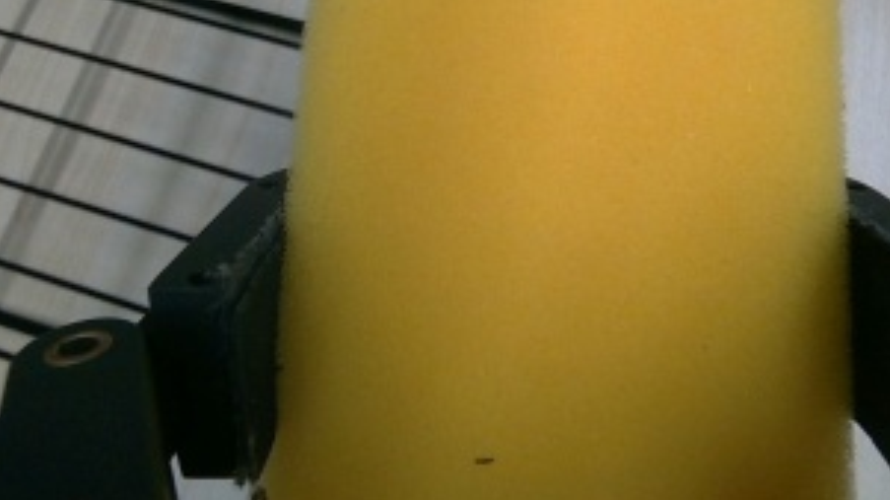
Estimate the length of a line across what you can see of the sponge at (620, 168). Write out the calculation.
Real size ≈ 6.8 cm
Opposite edges: (294, 168), (841, 168)
Size in pixels = 841 − 294 = 547 px
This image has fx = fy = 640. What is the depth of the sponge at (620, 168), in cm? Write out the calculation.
Distance from the camera = focal length × real size / size in pixels = 640 × 6.8 / 547 = 8.0 cm
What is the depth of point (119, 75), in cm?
19.6
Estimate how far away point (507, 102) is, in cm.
7.8
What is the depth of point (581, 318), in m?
0.075
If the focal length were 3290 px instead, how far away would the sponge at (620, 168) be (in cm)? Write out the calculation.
Distance from the camera = focal length × real size / size in pixels = 3290 × 6.8 / 547 = 40.9 cm
